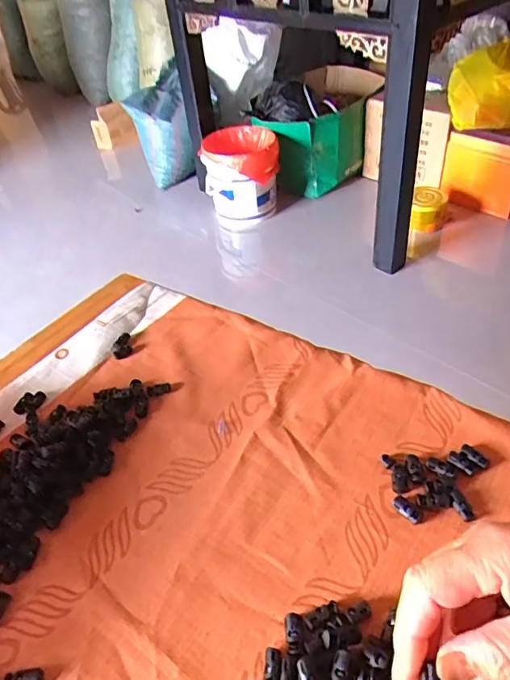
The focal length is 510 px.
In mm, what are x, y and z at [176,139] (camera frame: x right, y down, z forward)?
(-298, -759, 1927)

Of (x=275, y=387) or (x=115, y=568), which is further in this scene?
(x=275, y=387)

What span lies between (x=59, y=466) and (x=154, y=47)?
7.326 ft

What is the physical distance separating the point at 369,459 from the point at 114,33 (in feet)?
8.775

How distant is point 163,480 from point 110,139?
85.33 inches

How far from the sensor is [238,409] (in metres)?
0.565

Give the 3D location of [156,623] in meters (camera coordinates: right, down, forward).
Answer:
(-0.078, 0.225, 0.404)

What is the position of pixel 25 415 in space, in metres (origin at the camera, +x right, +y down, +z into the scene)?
(-0.263, 0.087, 0.584)

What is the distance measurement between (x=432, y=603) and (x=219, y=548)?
0.237 m

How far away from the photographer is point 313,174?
184.9 centimetres

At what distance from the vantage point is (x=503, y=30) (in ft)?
5.527

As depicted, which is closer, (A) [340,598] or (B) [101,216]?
(A) [340,598]

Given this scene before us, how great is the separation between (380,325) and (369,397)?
0.884m

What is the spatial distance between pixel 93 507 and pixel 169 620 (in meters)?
0.135

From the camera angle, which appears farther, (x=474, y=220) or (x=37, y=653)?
(x=474, y=220)

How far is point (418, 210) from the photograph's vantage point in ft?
5.424

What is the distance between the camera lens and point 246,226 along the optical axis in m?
1.834

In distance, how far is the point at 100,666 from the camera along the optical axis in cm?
38.6

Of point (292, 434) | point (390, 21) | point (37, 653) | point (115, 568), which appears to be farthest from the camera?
point (390, 21)

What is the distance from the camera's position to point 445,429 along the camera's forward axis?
515 mm

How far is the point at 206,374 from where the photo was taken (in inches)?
24.02

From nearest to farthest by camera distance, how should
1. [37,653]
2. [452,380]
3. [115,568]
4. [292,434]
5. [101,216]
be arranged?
[37,653], [115,568], [292,434], [452,380], [101,216]

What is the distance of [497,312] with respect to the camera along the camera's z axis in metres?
1.626
